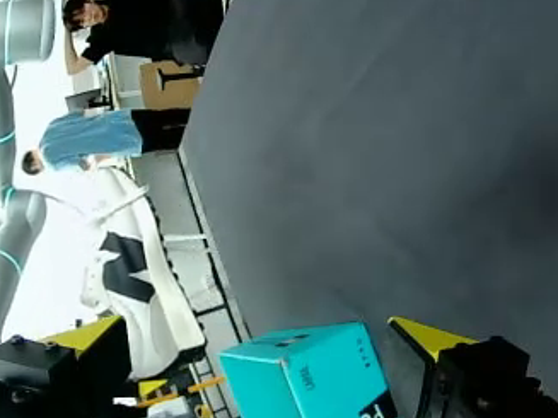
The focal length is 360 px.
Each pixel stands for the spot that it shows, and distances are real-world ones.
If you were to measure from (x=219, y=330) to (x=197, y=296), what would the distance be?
0.40m

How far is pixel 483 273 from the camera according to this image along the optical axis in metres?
0.35

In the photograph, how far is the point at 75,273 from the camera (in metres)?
2.83

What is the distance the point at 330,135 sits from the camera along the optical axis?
0.52 m

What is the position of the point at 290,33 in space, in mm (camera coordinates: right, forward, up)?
(22, 537, 285)

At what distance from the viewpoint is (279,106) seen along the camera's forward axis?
62.3 centimetres

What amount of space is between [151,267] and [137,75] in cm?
364.9

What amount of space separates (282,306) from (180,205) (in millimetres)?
2891

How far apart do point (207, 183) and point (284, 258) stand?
433 mm

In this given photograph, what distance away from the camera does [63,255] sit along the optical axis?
284.4 centimetres

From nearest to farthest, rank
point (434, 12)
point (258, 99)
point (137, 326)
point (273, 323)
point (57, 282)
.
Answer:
point (434, 12) < point (137, 326) < point (258, 99) < point (273, 323) < point (57, 282)

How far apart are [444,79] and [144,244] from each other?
389mm

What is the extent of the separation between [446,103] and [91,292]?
45.8cm

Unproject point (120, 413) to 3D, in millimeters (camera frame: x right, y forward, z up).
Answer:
(-912, 1738, -1233)

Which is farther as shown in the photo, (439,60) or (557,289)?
(439,60)

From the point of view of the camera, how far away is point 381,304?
508mm

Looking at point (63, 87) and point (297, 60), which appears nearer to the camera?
point (297, 60)

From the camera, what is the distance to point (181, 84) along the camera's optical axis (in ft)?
9.53

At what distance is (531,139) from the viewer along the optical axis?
0.27 m

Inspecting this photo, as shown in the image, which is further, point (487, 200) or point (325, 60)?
point (325, 60)

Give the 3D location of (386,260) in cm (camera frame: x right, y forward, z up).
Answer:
(14.9, 48.3, -7.2)

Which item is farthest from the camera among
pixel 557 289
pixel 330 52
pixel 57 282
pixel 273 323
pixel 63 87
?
pixel 63 87

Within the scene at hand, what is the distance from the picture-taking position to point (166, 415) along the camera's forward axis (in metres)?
2.61
